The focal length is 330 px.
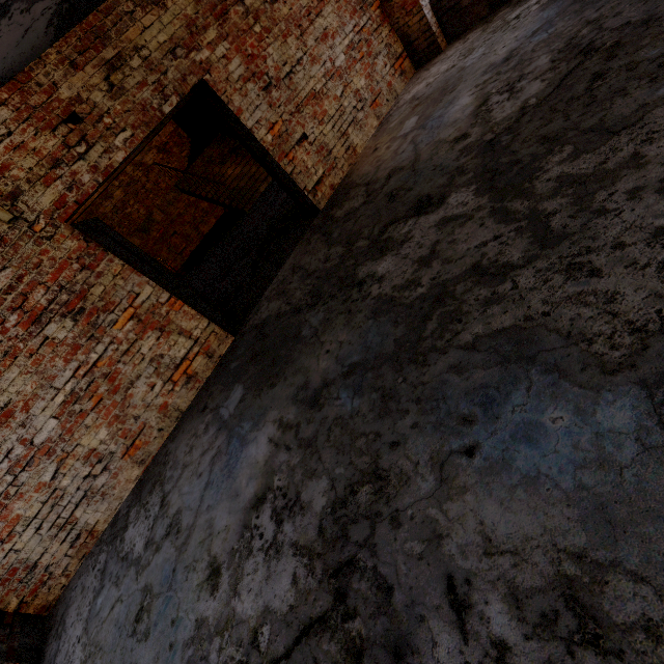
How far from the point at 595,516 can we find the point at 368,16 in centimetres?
730

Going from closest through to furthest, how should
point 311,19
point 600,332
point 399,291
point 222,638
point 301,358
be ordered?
point 600,332 → point 222,638 → point 399,291 → point 301,358 → point 311,19

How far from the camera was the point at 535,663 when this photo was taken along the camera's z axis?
3.60 ft

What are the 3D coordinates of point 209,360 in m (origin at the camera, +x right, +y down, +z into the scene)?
(-1.63, 0.38, 4.41)

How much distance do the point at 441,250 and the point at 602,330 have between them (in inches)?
53.2

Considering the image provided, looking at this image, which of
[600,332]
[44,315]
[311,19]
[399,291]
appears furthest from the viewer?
[311,19]

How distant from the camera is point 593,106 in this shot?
8.02 ft

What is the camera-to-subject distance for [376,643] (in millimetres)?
1429

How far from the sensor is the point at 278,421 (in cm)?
281

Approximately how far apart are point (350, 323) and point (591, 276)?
1.71 meters

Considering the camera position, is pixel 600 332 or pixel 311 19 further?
pixel 311 19

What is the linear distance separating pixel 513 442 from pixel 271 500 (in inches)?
64.7

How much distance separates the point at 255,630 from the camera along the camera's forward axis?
1.84 m

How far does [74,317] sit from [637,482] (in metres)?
4.55

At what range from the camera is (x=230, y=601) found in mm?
2068

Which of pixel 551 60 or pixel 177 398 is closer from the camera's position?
pixel 551 60

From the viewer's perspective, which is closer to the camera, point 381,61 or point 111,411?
point 111,411

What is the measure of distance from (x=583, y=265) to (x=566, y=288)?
0.17 m

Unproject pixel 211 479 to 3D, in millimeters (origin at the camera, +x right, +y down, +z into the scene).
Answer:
(-1086, 1328, 2982)

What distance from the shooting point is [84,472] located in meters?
3.70

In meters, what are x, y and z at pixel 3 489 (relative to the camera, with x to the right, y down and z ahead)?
(-3.28, 1.57, 3.31)

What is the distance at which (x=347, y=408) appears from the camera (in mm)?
2357

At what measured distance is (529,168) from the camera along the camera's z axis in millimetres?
2523
